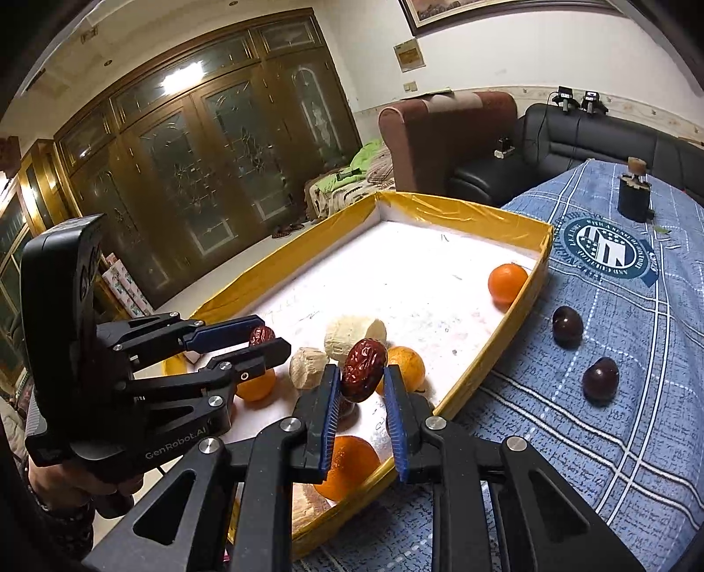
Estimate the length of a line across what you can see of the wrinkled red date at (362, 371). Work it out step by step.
Physical size: about 3.0 cm
Edges: (353, 401), (373, 340)
Size in pixels = sqrt((373 - 353)^2 + (401 - 340)^2) = 64 px
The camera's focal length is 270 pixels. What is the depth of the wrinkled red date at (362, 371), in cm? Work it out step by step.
Depth = focal length * physical size / size in pixels = 270 * 3.0 / 64 = 12.7 cm
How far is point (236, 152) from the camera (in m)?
2.29
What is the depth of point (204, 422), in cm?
9.1
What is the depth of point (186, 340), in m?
0.15
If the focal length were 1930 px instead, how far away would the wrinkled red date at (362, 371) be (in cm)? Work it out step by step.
Depth = focal length * physical size / size in pixels = 1930 * 3.0 / 64 = 90.5 cm
